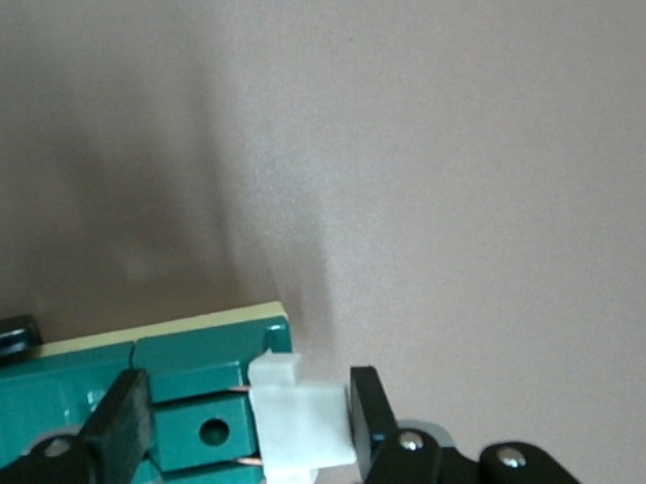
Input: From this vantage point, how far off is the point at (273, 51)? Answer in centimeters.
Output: The camera is separated from the point at (273, 51) by 19.1cm.
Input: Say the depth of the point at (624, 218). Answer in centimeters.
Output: In camera coordinates, the point at (624, 218) has a depth of 23.3cm.
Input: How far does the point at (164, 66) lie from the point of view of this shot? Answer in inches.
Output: Seen from the camera, the point at (164, 66) lies at a depth of 7.2in.
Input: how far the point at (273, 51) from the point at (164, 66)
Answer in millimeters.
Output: In the real scene, the point at (273, 51) and the point at (164, 66) are separated by 40mm, point to point.
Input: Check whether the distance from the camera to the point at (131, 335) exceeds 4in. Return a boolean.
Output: true
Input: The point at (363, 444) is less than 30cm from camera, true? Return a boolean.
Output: true
